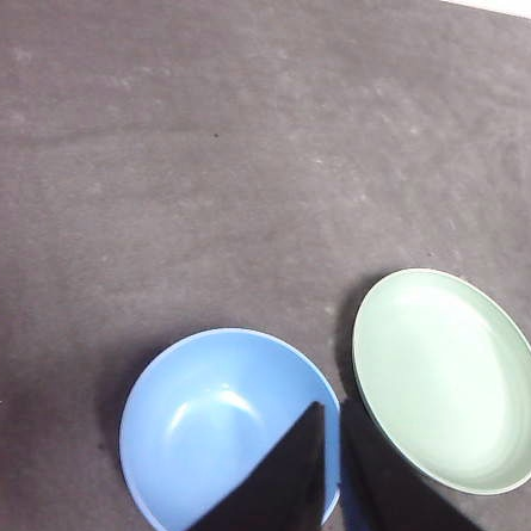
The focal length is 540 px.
[request] Horizontal and vertical move so the jaws point at the blue bowl at <211, 418>? Give it in cm. Format: JSON Count right and up as positive.
[reply] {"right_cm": -8.3, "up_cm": -13.9}
[request] Tell me the distance from the viewpoint to the blue bowl at <211, 418>. Give it in cm. Format: JSON
[reply] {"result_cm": 36.5}
